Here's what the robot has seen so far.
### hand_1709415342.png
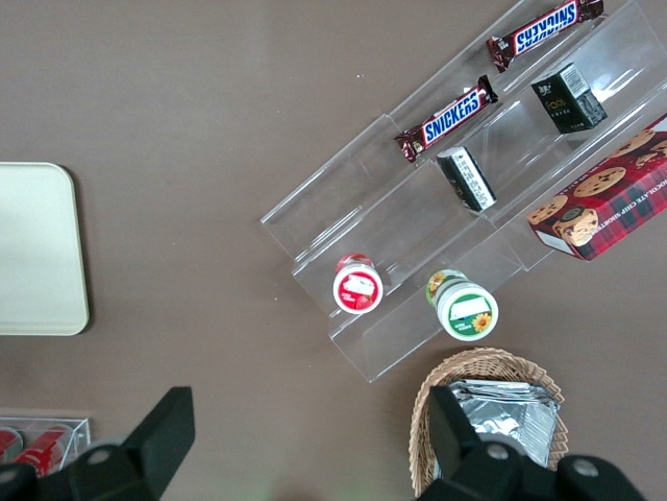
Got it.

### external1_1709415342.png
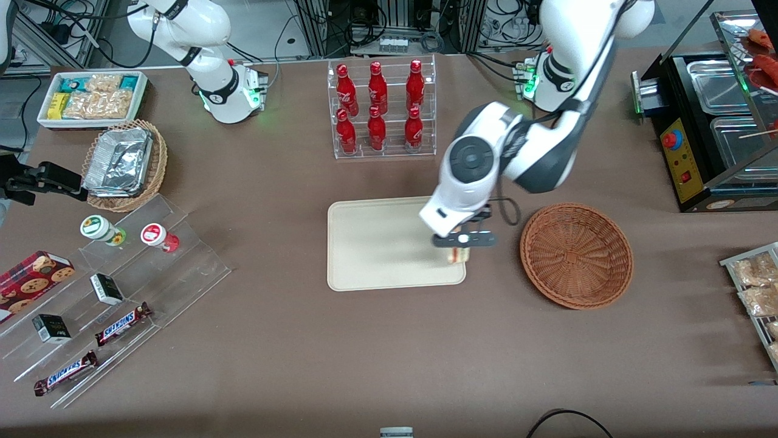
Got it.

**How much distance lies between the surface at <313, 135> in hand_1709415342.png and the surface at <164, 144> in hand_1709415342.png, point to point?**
Roughly 202 mm.

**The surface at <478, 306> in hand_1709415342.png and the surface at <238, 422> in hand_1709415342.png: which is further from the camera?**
The surface at <238, 422> in hand_1709415342.png.

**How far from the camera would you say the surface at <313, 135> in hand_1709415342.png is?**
Roughly 562 mm.

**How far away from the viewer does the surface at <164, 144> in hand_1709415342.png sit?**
Roughly 562 mm.

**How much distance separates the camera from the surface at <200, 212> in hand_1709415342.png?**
Roughly 582 mm.

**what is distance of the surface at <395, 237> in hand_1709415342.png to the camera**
Roughly 593 mm.

